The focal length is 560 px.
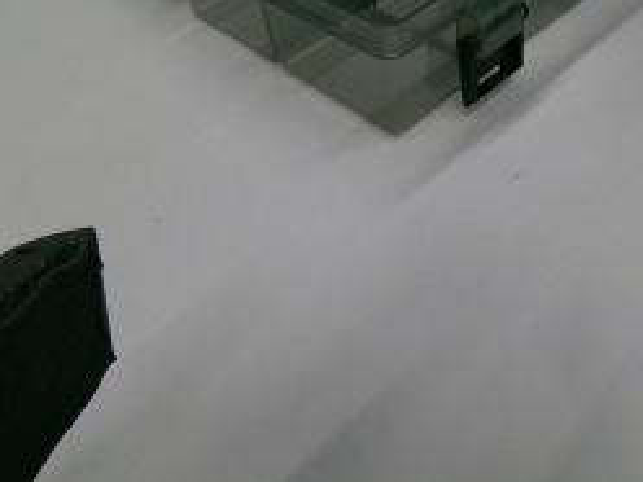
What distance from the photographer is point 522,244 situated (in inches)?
6.05

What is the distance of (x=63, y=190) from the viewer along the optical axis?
197 mm

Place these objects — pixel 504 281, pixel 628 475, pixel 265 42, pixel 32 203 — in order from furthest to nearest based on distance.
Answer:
pixel 265 42
pixel 32 203
pixel 504 281
pixel 628 475

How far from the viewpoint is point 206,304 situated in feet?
0.52

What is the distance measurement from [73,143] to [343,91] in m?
0.10

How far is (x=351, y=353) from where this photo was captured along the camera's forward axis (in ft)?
0.47

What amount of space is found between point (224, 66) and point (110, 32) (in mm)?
68

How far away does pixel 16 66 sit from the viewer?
0.827ft

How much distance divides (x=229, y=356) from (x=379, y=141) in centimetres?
8.7

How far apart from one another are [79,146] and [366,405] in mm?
146

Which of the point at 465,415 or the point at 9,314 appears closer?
the point at 9,314

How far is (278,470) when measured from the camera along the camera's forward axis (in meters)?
0.13

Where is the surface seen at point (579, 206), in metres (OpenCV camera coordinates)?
(0.074, -0.010, 0.159)

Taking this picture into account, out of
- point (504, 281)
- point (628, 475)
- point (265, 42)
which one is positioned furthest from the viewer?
point (265, 42)

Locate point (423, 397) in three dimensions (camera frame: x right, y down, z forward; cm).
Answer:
(2.4, 3.7, 13.2)

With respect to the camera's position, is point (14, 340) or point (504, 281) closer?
point (14, 340)

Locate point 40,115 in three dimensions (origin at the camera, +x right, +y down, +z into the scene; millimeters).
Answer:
(-111, -50, 226)

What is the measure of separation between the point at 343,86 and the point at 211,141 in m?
0.05

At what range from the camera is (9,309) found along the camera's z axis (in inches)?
2.66

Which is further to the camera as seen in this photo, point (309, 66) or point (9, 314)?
point (309, 66)

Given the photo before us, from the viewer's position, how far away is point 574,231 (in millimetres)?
154

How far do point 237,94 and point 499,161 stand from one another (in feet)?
0.33

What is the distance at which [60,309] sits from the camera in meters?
0.08
